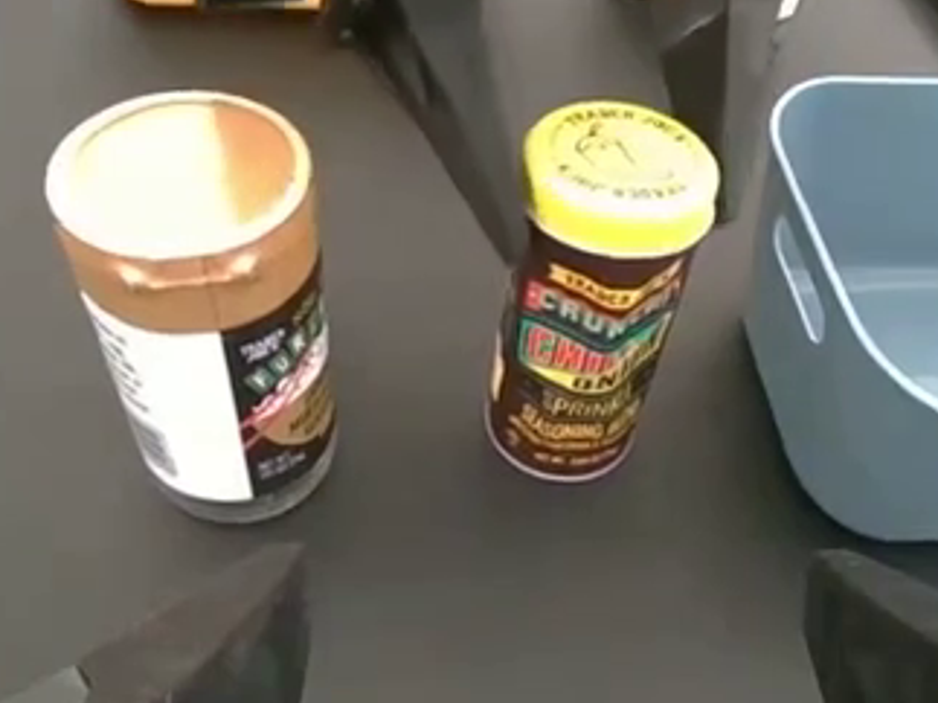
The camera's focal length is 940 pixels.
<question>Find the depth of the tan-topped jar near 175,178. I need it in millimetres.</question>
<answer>208mm</answer>
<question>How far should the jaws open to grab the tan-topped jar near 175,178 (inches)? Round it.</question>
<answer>2in</answer>
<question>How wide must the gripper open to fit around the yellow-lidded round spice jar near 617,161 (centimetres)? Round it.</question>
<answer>4cm</answer>
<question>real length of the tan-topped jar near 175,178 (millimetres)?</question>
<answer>115mm</answer>
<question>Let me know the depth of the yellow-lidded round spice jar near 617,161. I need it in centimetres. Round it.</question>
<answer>23cm</answer>
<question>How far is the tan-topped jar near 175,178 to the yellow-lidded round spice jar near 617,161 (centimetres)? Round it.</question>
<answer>10cm</answer>
